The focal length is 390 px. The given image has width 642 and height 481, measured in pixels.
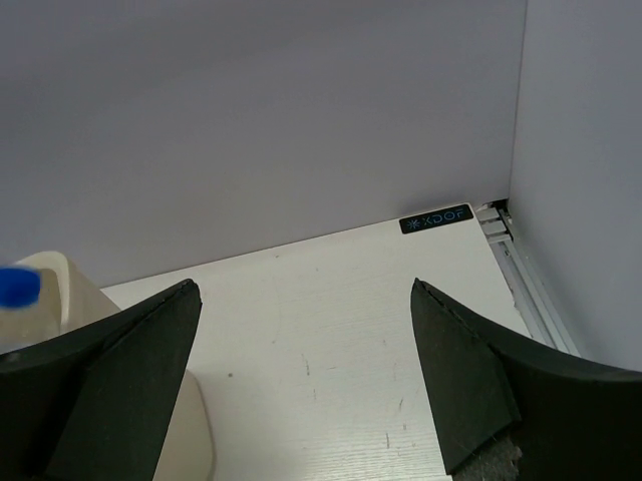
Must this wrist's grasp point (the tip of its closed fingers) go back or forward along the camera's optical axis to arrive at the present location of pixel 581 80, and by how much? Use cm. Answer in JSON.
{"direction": "forward", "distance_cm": 20.7}

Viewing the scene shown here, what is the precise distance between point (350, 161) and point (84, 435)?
0.505 metres

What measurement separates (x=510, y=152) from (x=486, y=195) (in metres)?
0.081

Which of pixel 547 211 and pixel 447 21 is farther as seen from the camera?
pixel 547 211

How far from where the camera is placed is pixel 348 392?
1.574ft

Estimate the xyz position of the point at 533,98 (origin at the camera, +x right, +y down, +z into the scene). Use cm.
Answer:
(24.8, -17.3, 45.5)

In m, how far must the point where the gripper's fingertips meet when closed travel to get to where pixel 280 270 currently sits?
0.491

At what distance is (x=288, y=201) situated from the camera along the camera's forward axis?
59.7 centimetres

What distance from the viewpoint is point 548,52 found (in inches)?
15.66

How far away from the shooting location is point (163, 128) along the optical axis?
0.495 meters

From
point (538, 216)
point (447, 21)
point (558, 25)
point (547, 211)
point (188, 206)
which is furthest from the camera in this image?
point (188, 206)

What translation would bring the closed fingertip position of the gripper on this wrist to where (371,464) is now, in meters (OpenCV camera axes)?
(0.061, 0.220, 0.273)

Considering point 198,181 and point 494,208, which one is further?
point 494,208

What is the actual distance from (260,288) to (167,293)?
50.4 centimetres

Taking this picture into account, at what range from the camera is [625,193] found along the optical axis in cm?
33.1

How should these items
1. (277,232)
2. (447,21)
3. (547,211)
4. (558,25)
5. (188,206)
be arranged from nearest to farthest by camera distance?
(558,25)
(447,21)
(547,211)
(188,206)
(277,232)

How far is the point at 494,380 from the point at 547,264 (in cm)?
52.0

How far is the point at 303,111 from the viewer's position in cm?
48.9

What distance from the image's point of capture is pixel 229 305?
2.033 feet

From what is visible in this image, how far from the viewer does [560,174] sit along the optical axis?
433 millimetres

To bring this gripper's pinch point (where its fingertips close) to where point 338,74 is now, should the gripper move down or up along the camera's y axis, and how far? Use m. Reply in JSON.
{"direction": "up", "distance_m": 0.218}

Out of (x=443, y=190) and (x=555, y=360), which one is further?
(x=443, y=190)

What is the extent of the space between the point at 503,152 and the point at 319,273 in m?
0.318

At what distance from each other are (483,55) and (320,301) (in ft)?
1.237

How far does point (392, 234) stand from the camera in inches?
24.35

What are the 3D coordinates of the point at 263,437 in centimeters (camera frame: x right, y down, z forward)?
(-7.0, 23.2, 47.3)

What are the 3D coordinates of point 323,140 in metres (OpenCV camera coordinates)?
(0.003, -0.140, 0.521)
